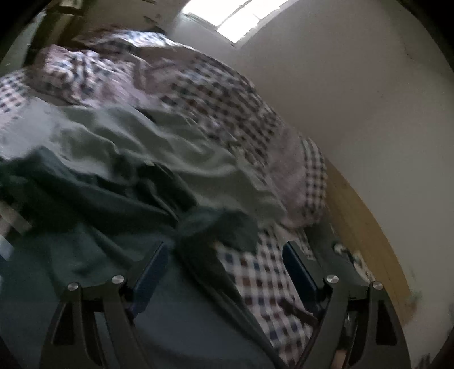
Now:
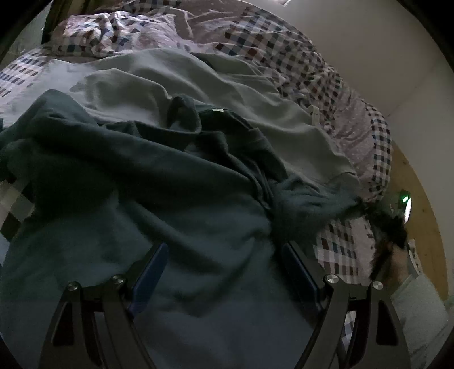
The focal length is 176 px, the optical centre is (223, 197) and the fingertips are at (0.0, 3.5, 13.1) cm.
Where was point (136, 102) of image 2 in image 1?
[95, 155]
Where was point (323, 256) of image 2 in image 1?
[241, 273]
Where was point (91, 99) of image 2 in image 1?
[65, 151]
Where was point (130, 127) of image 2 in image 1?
[91, 179]
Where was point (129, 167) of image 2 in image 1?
[91, 206]
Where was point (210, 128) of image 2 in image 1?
[142, 177]
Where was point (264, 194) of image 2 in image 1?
[180, 223]
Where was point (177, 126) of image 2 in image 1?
[120, 177]
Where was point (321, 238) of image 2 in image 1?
[240, 258]
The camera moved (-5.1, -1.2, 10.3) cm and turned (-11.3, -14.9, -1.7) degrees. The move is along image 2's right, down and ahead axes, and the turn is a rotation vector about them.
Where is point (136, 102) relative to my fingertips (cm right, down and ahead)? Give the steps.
In image 1: (95, 155)
Lens distortion: too large to triangulate
Depth ≈ 19.4 cm
Right of the camera ≈ -12.0 cm
Down from the camera ≈ -13.1 cm
From the fingertips = (right, down, depth) - fingertips = (-12.0, -13.1, 19.4) - (0.0, 3.5, 13.1) = (-12.0, -16.6, 6.3) cm
Between the fingers? no
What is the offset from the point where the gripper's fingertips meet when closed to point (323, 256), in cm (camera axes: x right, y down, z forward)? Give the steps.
In image 1: (241, 273)
Lens distortion: too large to triangulate
Depth ≈ 27.4 cm
Right of the camera ≈ 18.5 cm
Down from the camera ≈ 11.0 cm
From the fingertips = (right, down, depth) - fingertips = (18.5, 11.0, 27.4) - (0.0, 3.5, 13.1) = (18.5, 7.5, 14.3) cm
Between the fingers? no
